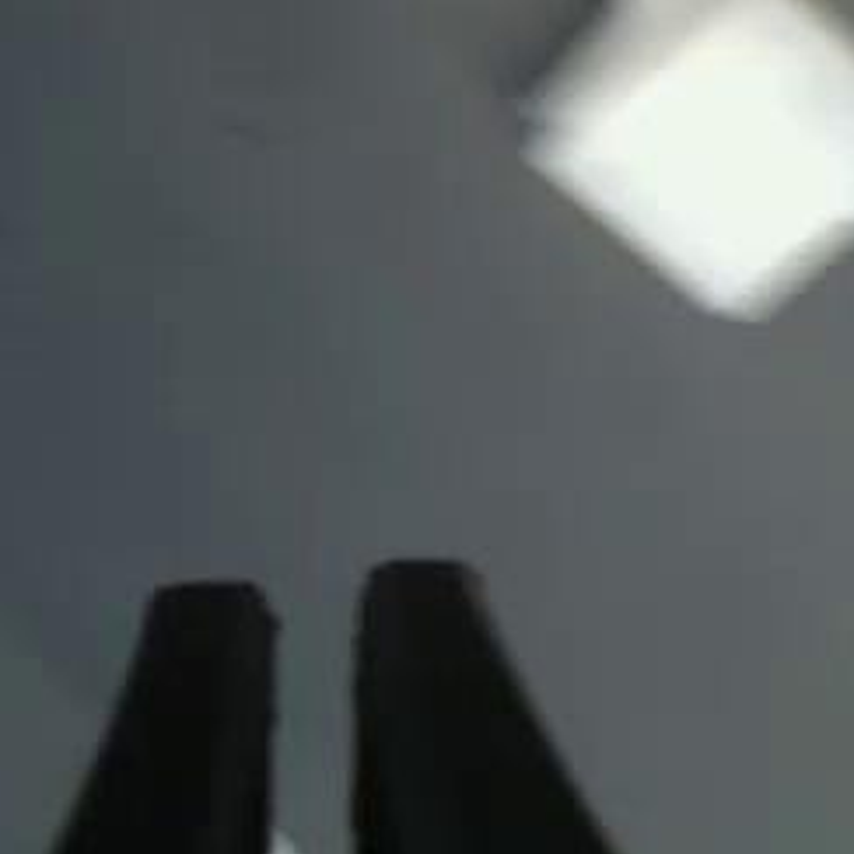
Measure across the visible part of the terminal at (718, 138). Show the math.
Physical size: about 2.7 cm
Endpoints: (622, 243), (836, 12)
Size in the image = sqrt((836 - 622)^2 + (243 - 12)^2) = 315 px
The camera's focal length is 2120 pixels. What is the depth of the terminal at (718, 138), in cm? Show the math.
Depth = focal length * physical size / size in the image = 2120 * 2.7 / 315 = 18.2 cm
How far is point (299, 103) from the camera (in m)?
0.18
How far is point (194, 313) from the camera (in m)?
0.19
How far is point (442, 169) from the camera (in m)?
0.19
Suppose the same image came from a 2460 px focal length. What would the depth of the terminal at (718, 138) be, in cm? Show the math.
Depth = focal length * physical size / size in the image = 2460 * 2.7 / 315 = 21.1 cm
